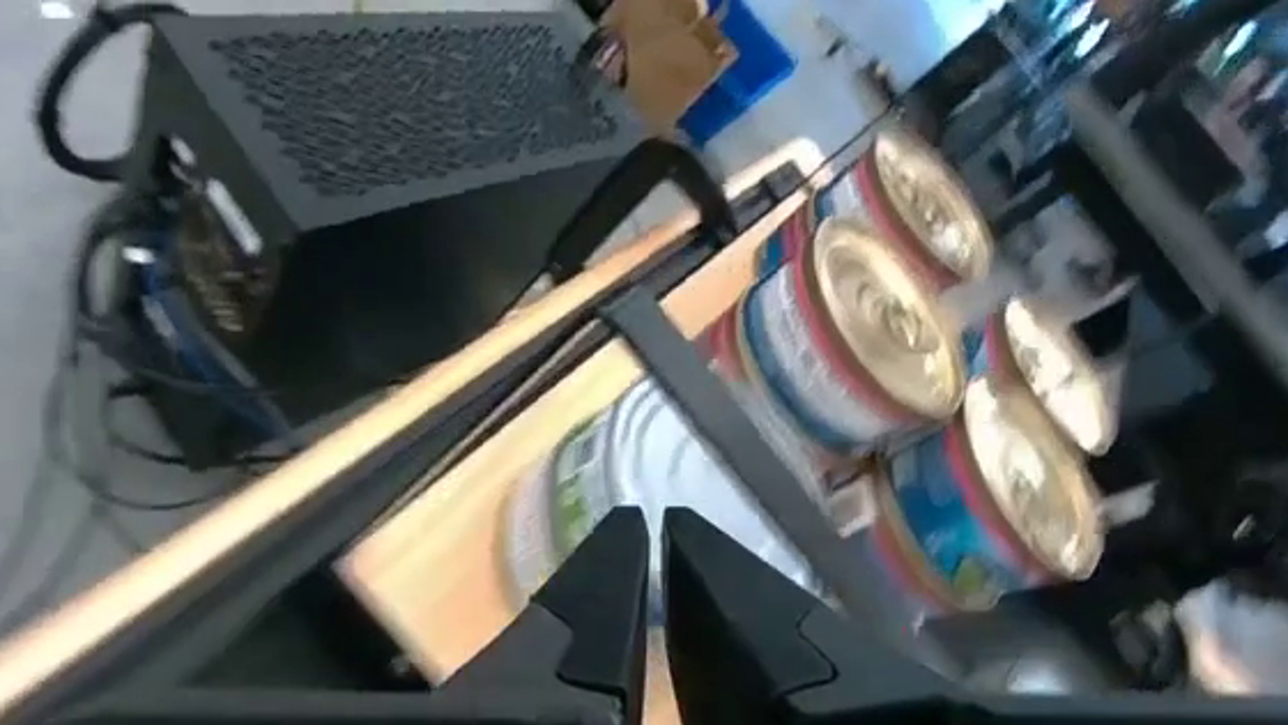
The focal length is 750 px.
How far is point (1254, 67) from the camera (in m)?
0.699
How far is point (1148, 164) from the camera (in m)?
0.741
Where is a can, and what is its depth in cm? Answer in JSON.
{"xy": [847, 334], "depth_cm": 26.0}
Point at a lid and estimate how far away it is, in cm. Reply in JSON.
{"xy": [900, 334], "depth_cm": 28.2}
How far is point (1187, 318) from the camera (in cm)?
72.9
